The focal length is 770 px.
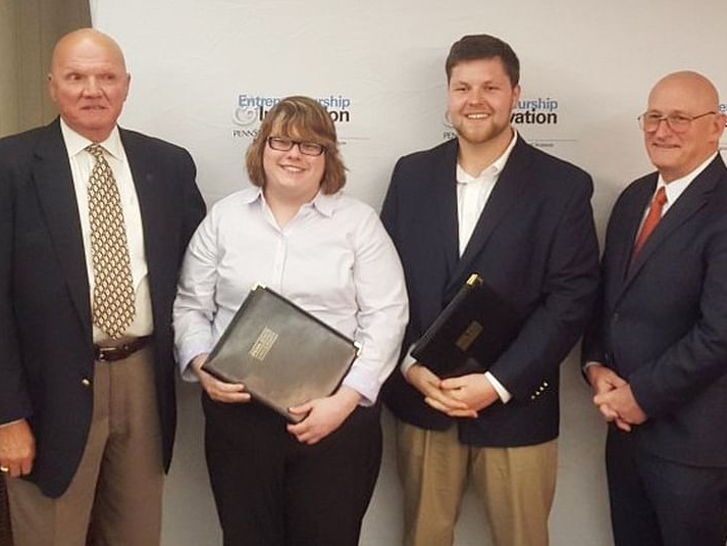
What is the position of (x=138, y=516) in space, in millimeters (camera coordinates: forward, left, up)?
(2150, 623, -674)

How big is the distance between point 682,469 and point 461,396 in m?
0.58

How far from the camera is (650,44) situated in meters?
2.42

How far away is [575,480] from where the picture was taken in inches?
101

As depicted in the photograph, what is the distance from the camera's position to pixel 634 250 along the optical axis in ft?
6.87

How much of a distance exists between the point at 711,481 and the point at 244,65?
1.83 meters

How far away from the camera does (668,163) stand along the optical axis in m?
2.01

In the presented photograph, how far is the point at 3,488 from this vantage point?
2.78m

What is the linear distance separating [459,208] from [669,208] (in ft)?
1.81

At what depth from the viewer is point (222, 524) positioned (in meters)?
2.08

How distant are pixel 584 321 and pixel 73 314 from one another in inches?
52.3

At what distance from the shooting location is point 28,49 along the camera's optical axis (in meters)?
3.17

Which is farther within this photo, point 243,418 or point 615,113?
point 615,113

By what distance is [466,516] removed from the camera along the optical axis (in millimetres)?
2589

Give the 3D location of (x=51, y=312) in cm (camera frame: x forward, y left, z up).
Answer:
(191, 76, -10)

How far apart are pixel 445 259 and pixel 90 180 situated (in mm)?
956

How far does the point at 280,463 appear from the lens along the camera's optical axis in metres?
1.97

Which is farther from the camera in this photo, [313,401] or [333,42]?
[333,42]

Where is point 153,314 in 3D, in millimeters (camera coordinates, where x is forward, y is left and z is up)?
(2038, 551, -110)

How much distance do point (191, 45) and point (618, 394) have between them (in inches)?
66.7

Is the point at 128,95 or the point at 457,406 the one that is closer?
the point at 457,406
